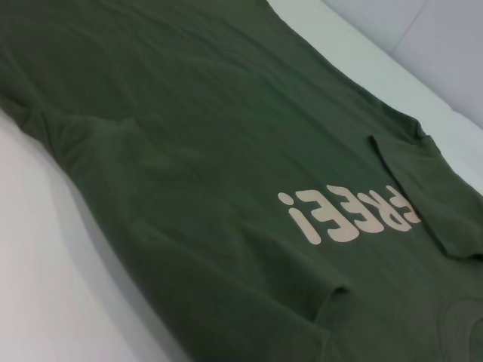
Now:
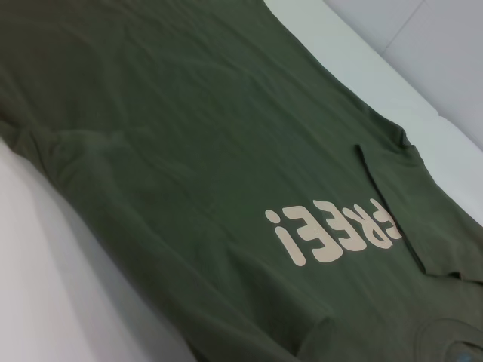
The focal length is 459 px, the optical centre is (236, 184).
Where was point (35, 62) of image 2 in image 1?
[46, 57]
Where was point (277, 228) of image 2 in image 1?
[291, 209]
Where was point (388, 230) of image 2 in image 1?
[406, 214]
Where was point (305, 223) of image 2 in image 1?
[319, 206]
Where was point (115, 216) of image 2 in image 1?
[126, 191]
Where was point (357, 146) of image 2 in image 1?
[371, 137]
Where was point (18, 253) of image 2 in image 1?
[29, 224]
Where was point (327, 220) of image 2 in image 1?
[342, 204]
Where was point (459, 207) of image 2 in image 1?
[479, 194]
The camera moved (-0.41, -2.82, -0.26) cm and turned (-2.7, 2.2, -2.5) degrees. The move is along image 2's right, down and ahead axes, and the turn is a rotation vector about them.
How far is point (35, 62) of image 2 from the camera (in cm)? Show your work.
Same point in image 1: (46, 57)
Lens distortion: small
With the camera's turn undone = (46, 57) rotated by (2.7, -2.2, 2.5) degrees = (28, 22)
Disparity in y = 22 − 62 = -40 px
Pixels from centre = 22 − 184 = -162 px
Depth = (focal length × move down − pixels from centre × move ahead) ÷ disparity = (459 × (-2.82) − (-162) × (-0.26)) ÷ (-40) = (-1294.38 − 42.12) ÷ (-40) = -1336.5 ÷ (-40) = 33.4 cm
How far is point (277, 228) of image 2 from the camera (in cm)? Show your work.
Same point in image 1: (291, 209)
Lens distortion: small
With the camera's turn undone = (291, 209) rotated by (2.7, -2.2, 2.5) degrees = (272, 189)
Disparity in y = 189 − 228 = -39 px
Pixels from centre = 189 − 184 = 5 px
Depth = (focal length × move down − pixels from centre × move ahead) ÷ disparity = (459 × (-2.82) − 5 × (-0.26)) ÷ (-39) = (-1294.38 − (-1.3)) ÷ (-39) = -1293.08 ÷ (-39) = 33.2 cm
